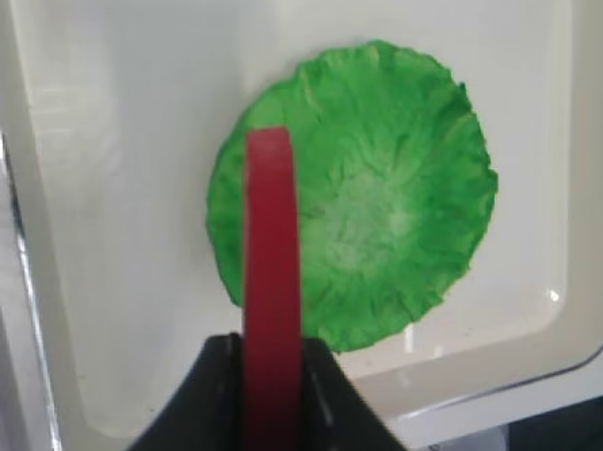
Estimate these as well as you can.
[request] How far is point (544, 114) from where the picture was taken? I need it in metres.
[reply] Approx. 0.31 metres
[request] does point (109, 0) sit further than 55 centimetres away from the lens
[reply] Nope
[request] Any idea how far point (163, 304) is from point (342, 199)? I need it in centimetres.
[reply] Approx. 8 centimetres
